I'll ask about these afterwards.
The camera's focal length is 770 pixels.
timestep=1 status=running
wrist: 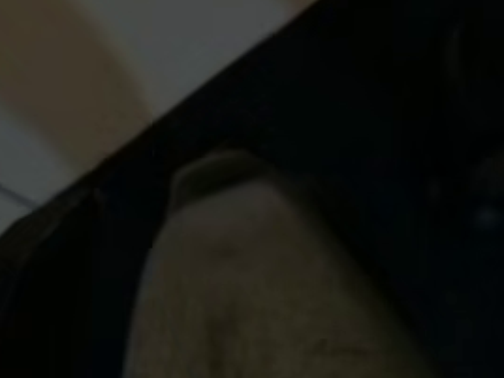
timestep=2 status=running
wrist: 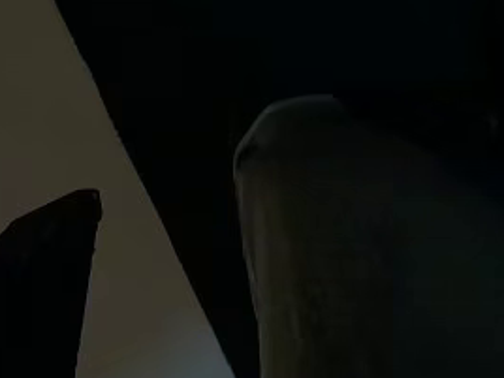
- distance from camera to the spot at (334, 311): 143mm
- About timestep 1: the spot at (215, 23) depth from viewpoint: 586mm
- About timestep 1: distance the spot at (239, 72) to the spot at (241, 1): 56mm
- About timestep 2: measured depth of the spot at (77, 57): 601mm
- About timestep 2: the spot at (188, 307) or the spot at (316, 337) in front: The spot at (316, 337)
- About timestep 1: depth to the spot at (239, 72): 601mm
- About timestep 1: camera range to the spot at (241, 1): 586mm
